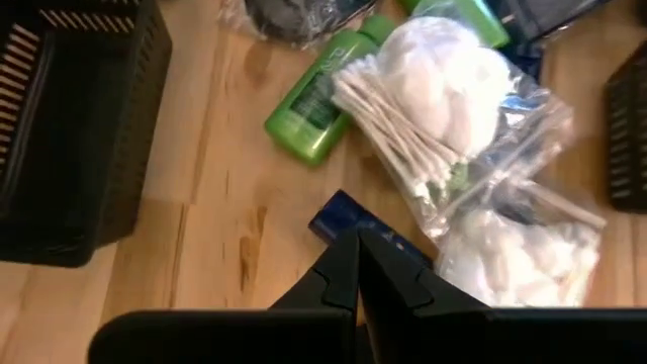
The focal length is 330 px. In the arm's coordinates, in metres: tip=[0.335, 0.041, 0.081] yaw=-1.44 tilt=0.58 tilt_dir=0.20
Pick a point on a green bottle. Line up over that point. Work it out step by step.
Green bottle: at (306, 124)
Spot straight below the gripper: (354, 246)
Offset right in the picture ≈ -0.027 m
Offset up in the picture ≈ 0.066 m
Picture right, in the arm's axes = (cos(yaw), sin(yaw)) = (cos(-1.44), sin(-1.44)) = (0.130, -0.991)
Picture up, in the arm's axes = (-sin(yaw), cos(yaw)) = (0.991, 0.130)
Move = offset right × picture right + offset up × picture up = -0.027 × (0.130, -0.991) + 0.066 × (0.991, 0.130) = (0.062, 0.035) m
Goal = tip + move = (0.335, 0.041) + (0.062, 0.035) = (0.397, 0.076) m
Distance to move = √(0.062² + 0.035²) = 0.071 m
Lined up to begin with (within 0.02 m)? 0.071 ≥ 0.02, so no
